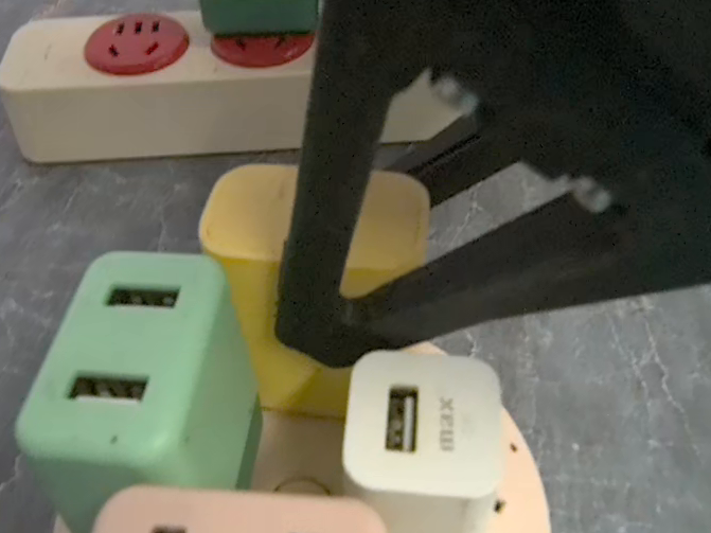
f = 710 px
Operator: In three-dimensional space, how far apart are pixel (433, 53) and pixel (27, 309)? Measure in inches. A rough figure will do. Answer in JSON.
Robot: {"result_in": 7}
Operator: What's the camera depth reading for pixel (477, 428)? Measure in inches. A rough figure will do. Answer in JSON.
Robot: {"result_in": 4}
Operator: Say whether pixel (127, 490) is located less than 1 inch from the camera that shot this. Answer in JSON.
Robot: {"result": false}
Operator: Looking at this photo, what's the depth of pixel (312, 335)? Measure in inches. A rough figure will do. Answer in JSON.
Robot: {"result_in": 5}
